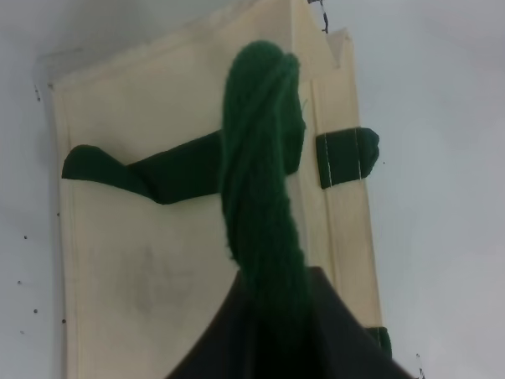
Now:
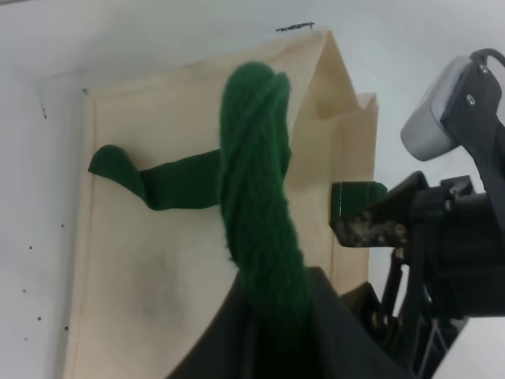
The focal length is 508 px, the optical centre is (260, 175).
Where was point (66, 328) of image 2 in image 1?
[64, 321]
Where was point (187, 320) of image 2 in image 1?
[189, 314]
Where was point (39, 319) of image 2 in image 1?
[36, 311]
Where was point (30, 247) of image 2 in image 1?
[25, 238]
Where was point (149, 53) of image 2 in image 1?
[145, 31]
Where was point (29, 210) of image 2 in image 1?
[23, 199]
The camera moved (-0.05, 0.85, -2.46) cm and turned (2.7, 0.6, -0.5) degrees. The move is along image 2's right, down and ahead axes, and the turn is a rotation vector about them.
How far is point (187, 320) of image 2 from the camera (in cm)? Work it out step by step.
Same point in image 1: (189, 314)
Lens distortion: small
With the camera's turn undone = (189, 314) rotated by (-2.7, -0.6, 0.5) degrees = (181, 340)
Shift in y = 340 − 320 = 20 px
Pixels from centre = 340 − 175 = 165 px
Depth = (focal length × move down − pixels from centre × move ahead) ÷ shift = (508 × 0.85 − 165 × (-2.46)) ÷ 20 = (431.8 − (-405.9)) ÷ 20 = 837.7 ÷ 20 = 41.9 cm
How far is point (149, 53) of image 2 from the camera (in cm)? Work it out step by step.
Same point in image 1: (145, 31)
Lens distortion: small
With the camera's turn undone = (145, 31) rotated by (-2.7, -0.6, 0.5) degrees = (142, 55)
Shift in x = 142 − 149 = -7 px, too small to triangulate
Depth ≈ 49.4 cm
